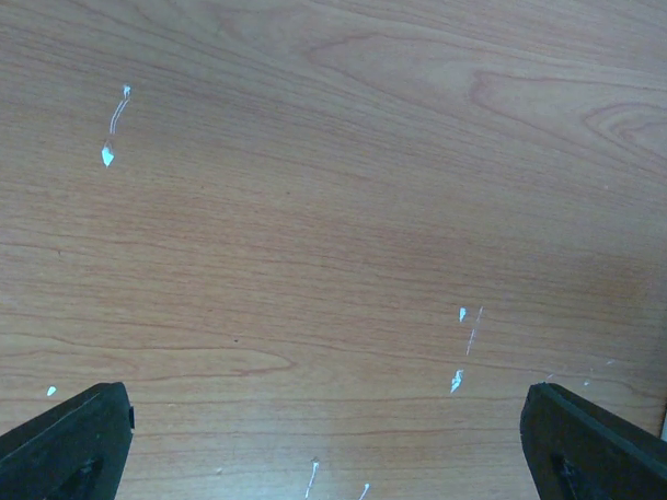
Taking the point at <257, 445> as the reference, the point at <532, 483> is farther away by 5.4 centimeters.
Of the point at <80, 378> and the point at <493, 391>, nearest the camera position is the point at <80, 378>.
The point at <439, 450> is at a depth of 24.2 centimeters.
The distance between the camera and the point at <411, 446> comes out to 23.6 centimeters.
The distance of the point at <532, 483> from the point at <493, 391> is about 6.5 centimeters.
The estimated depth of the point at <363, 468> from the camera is 22.5 centimeters.
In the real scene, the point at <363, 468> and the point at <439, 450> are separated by 4.7 centimeters, point to point.
